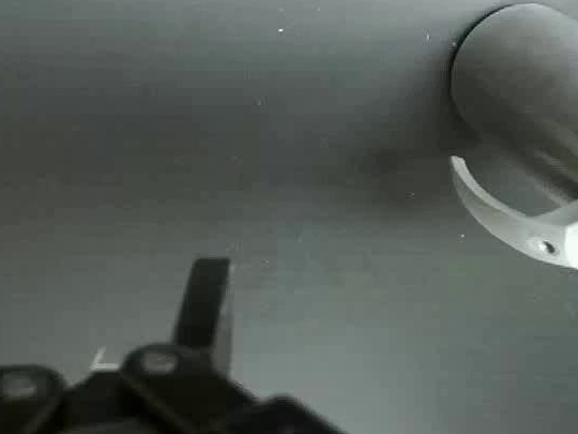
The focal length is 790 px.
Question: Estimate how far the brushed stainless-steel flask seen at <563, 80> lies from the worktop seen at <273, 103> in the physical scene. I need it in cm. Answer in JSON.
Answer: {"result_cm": 20.2}

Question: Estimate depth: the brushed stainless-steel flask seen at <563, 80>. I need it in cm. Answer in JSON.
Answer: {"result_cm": 41.3}

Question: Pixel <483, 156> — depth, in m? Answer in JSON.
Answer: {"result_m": 0.577}

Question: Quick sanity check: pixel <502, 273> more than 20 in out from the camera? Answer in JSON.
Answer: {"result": true}

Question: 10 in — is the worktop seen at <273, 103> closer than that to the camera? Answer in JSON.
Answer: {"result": false}

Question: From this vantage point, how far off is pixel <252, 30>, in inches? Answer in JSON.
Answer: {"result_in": 20.4}

